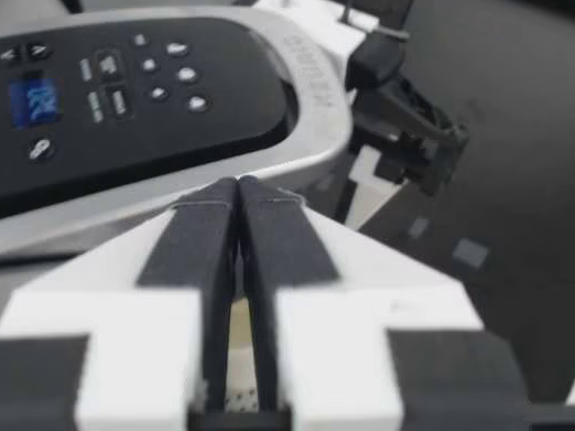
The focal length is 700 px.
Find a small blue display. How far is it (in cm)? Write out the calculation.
Pixel: (32, 94)
Edges: (11, 103), (57, 99)
Apparent size = √((57 - 11)² + (103 - 99)²) = 46 px
Real size ≈ 1.7 cm
Depth = focal length · real size / apparent size = 700 · 1.7 / 46 = 25.9 cm
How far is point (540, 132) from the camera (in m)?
0.571
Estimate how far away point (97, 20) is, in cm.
29.8
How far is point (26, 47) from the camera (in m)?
0.280
